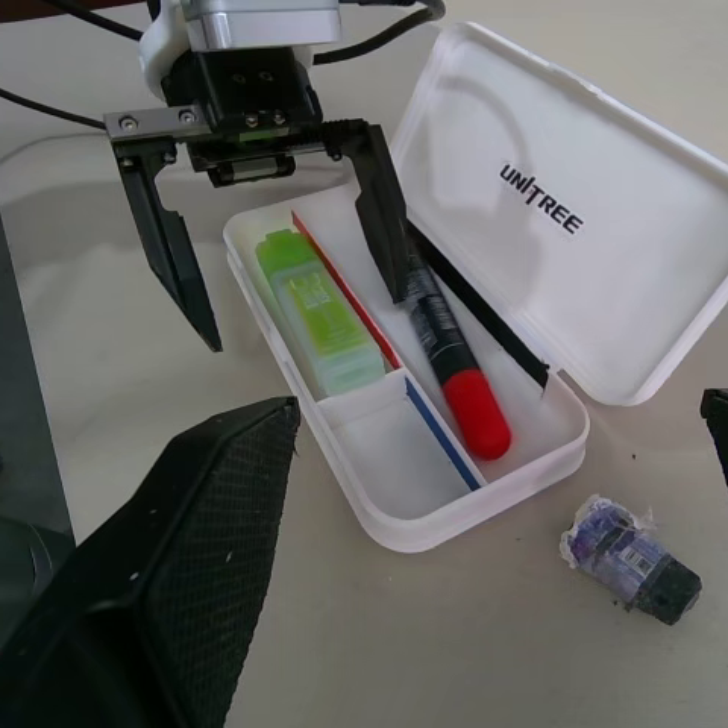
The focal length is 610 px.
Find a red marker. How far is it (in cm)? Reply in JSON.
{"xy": [469, 395], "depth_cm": 22.4}
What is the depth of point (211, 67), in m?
0.205
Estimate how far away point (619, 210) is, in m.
0.218
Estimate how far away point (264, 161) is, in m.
0.246
